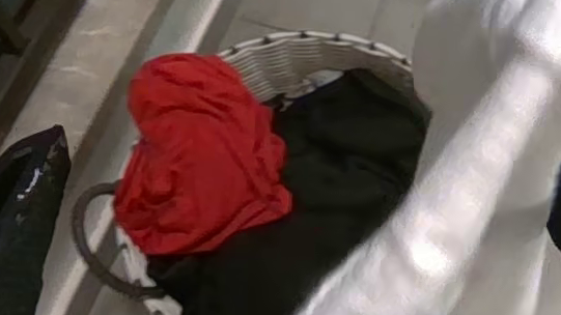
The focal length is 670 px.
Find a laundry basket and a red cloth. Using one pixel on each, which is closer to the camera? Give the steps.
Laundry basket: pixel (286, 61), depth ≈ 75.2 cm
Red cloth: pixel (203, 191), depth ≈ 64.5 cm
Comparison: 64.5 < 75.2
Closer: red cloth
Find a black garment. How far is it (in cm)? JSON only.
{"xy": [352, 129], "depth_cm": 68.9}
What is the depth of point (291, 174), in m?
0.676
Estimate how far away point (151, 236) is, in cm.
67.8
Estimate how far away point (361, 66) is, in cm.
72.2
